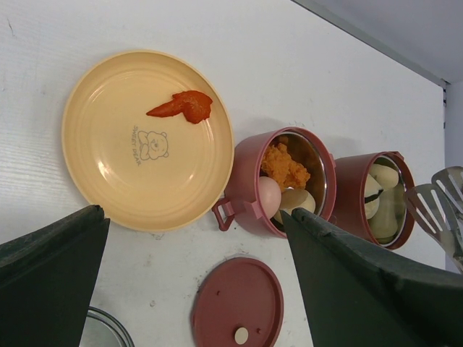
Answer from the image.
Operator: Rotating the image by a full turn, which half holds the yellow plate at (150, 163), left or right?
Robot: left
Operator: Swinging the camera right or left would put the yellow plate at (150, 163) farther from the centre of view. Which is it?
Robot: right
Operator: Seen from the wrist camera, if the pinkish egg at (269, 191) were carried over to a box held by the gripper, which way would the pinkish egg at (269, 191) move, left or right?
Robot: left
